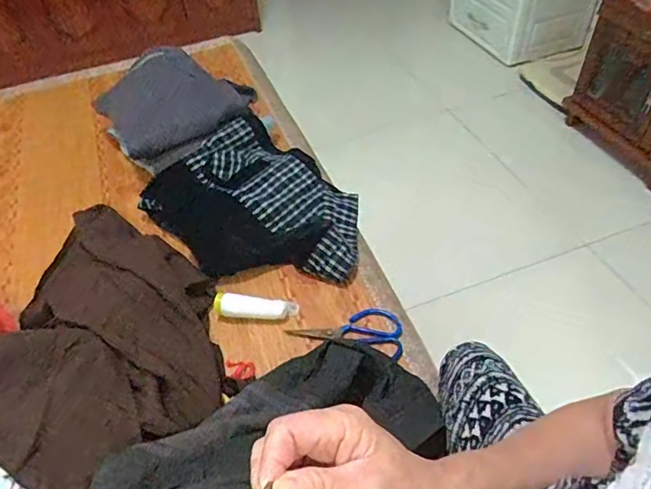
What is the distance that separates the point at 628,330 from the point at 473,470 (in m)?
1.555

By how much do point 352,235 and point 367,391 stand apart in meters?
0.355

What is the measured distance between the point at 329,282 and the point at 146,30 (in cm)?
178.5

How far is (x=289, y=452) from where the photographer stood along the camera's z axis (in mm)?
276

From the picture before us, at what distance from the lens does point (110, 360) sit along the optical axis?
0.671 meters

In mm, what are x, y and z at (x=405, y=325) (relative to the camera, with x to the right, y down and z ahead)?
(133, 136, 819)

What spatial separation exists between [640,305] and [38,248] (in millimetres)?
1664

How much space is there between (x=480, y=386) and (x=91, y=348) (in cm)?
52.8

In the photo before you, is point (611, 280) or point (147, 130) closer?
point (147, 130)

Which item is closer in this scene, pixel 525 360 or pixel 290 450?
pixel 290 450

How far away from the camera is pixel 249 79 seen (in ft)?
4.475

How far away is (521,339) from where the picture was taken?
168.3cm

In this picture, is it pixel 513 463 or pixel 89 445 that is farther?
pixel 89 445

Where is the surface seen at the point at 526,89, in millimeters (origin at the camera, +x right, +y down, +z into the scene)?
(832, -643, 2031)

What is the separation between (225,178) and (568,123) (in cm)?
149.1

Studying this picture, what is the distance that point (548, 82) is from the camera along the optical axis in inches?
77.88

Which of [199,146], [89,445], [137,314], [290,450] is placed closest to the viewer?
[290,450]

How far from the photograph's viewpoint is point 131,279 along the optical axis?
793mm

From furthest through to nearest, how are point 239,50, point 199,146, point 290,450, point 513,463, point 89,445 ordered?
point 239,50 → point 199,146 → point 89,445 → point 513,463 → point 290,450

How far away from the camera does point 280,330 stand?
0.810m

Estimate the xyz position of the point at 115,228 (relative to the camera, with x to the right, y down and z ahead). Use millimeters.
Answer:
(-403, -31, 945)

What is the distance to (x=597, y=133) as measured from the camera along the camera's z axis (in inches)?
68.09

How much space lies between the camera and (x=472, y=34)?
2.173m
